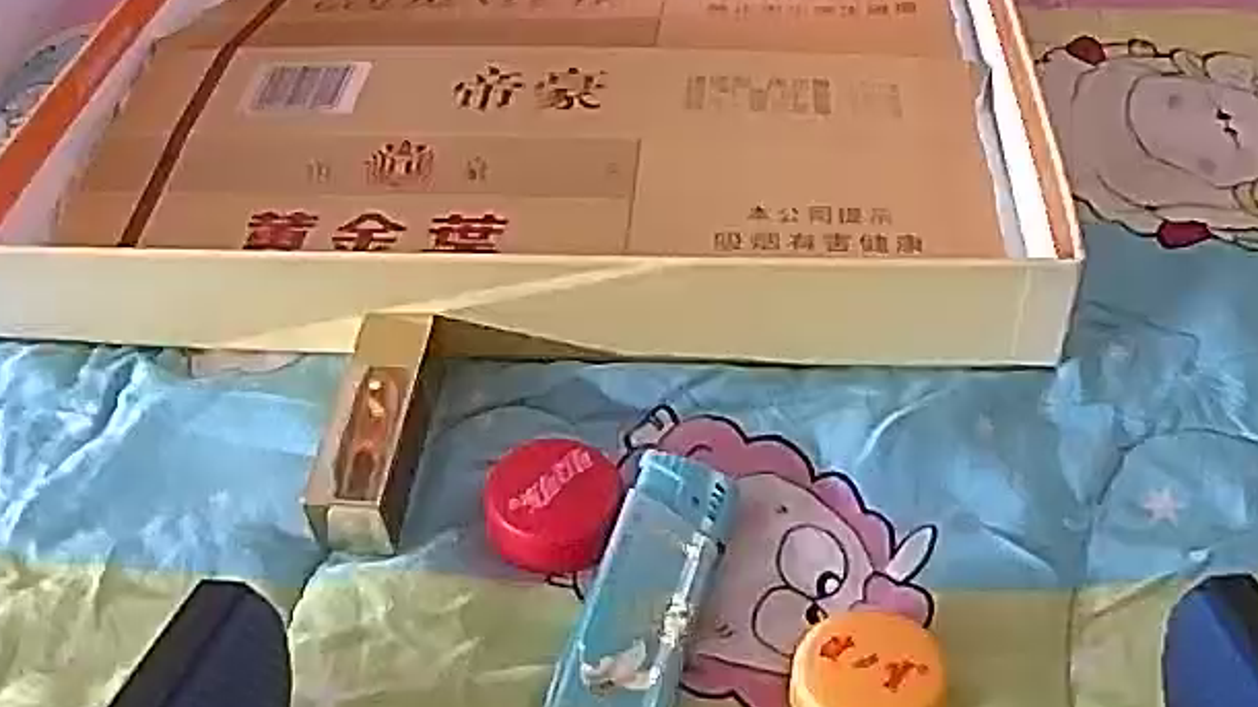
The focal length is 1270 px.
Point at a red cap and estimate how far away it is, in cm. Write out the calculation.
Position in the image: (547, 495)
Edge pixels: (525, 570), (572, 440)
Span in the image = sqrt((572 - 525)**2 + (570 - 440)**2) = 138 px
Physical span ~ 3.0 cm
Distance = focal length * physical span / span in the image = 1270 * 3.0 / 138 = 27.6 cm
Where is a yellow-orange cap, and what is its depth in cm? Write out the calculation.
Position in the image: (869, 672)
Edge pixels: (790, 686), (945, 686)
Span in the image = 945 - 790 = 155 px
Physical span ~ 2.9 cm
Distance = focal length * physical span / span in the image = 1270 * 2.9 / 155 = 23.8 cm
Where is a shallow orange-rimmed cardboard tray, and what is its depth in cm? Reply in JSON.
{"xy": [182, 66], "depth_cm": 40.7}
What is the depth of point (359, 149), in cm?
37.3
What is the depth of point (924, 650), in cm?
23.2
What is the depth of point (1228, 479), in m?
0.276
